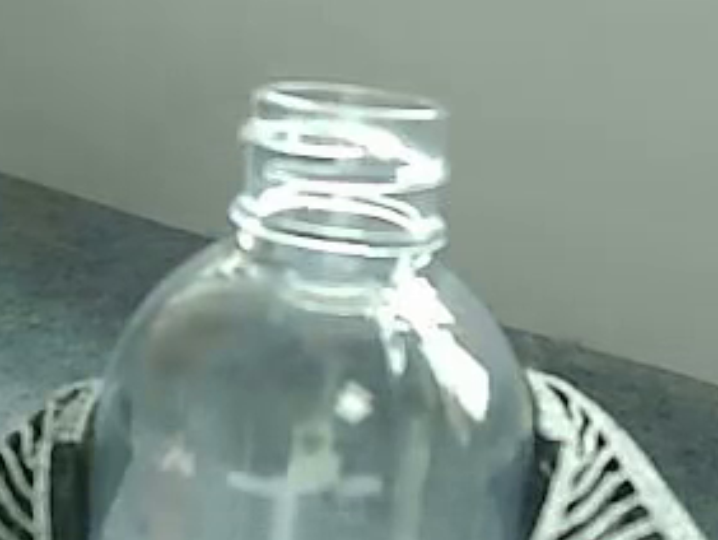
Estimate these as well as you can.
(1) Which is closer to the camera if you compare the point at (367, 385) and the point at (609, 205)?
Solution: The point at (367, 385).
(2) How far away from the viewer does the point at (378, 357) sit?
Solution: 10.2 centimeters.
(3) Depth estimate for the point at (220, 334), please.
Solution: 10.4 centimeters.
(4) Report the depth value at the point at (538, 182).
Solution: 49.2 centimeters.
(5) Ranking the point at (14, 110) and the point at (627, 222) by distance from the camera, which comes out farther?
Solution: The point at (14, 110).
